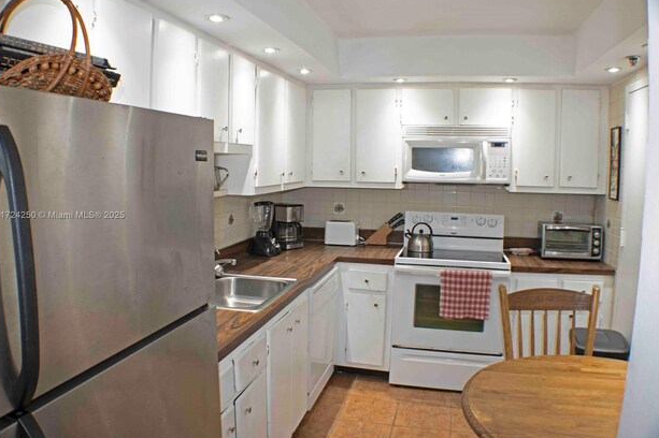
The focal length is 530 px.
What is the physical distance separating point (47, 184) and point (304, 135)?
3220 millimetres

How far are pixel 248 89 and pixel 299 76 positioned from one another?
864mm

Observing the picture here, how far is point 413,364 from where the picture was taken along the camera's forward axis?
12.3 ft

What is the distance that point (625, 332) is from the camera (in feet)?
11.0

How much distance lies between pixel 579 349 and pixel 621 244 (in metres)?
1.01

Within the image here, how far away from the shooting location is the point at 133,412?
1282 mm

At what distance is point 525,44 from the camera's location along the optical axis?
11.8 ft

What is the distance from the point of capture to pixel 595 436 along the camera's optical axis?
4.87 ft

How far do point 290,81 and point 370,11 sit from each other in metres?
0.91

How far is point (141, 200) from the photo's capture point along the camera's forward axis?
1.27 metres

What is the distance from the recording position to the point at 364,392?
3.72 meters

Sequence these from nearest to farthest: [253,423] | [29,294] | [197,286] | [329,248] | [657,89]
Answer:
[657,89] → [29,294] → [197,286] → [253,423] → [329,248]

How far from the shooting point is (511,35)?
3612 mm

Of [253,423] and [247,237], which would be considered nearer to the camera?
[253,423]

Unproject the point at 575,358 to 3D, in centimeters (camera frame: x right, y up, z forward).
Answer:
(97, -55, 209)

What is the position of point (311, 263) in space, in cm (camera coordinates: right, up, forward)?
(-12, -30, 355)

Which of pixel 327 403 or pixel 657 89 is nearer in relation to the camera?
pixel 657 89

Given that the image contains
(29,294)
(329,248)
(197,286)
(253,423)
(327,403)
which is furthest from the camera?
(329,248)

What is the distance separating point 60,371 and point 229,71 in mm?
2072

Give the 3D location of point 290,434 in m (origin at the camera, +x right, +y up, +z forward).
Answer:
(-0.21, -1.19, 2.92)

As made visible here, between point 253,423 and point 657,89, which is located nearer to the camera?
point 657,89

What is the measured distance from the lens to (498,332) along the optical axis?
11.7 ft

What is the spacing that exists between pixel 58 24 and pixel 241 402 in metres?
1.52
